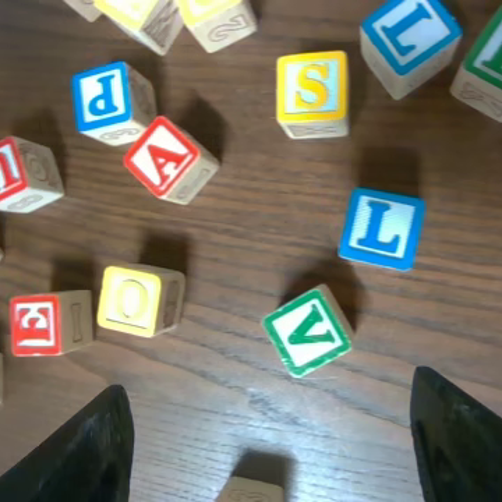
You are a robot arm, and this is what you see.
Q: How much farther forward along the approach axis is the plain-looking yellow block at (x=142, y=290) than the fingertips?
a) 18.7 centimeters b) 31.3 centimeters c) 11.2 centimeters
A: c
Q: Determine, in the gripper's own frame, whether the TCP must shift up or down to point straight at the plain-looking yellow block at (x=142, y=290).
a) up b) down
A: b
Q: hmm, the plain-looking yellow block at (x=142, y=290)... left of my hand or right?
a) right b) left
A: b
